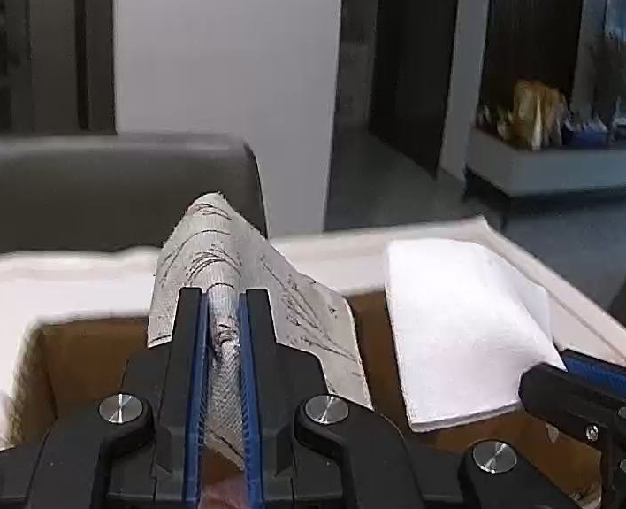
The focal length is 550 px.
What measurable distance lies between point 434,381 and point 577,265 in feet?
7.618

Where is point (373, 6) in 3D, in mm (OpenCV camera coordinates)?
(454, -1646, 3402)

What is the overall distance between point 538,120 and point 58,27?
6.572 feet

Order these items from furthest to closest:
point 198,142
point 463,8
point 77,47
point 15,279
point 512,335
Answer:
point 463,8, point 77,47, point 198,142, point 15,279, point 512,335

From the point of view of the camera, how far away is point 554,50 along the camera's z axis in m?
2.525

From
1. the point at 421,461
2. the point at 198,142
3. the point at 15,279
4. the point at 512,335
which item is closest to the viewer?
the point at 421,461

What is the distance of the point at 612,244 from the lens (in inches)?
94.07

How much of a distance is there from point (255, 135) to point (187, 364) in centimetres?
138.4

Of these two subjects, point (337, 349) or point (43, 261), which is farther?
point (43, 261)

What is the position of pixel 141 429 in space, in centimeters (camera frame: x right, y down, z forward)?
(-2.6, 2.8, 7.9)

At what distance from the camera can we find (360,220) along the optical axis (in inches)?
96.88

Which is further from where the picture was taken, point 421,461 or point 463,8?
point 463,8

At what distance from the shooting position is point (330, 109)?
1.469 m

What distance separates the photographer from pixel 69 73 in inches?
50.63

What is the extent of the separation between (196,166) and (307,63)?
0.875 m

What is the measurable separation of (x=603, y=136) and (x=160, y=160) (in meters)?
2.536

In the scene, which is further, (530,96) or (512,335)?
(530,96)

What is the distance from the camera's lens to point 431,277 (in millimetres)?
188

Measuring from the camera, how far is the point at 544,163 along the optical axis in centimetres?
230.7

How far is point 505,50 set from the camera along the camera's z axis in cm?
243.1

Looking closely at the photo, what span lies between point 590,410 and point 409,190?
9.017 feet

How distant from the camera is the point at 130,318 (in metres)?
0.237

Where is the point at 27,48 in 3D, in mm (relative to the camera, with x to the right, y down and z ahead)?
(-805, -574, 1310)
